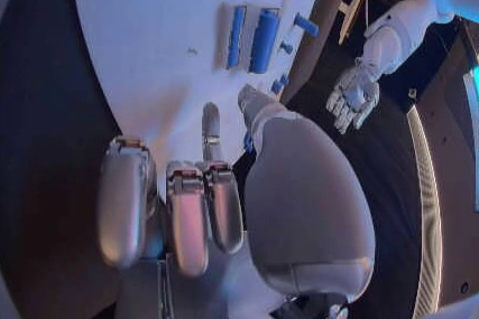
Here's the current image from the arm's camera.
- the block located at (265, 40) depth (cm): 15.8
